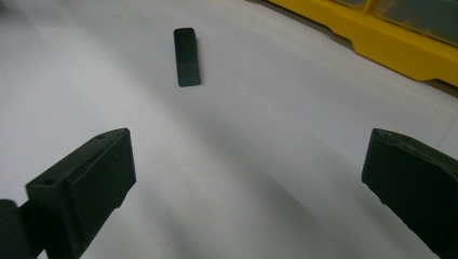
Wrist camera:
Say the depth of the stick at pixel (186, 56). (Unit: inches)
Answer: 6.8 in.
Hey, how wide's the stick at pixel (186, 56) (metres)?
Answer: 0.015 m.
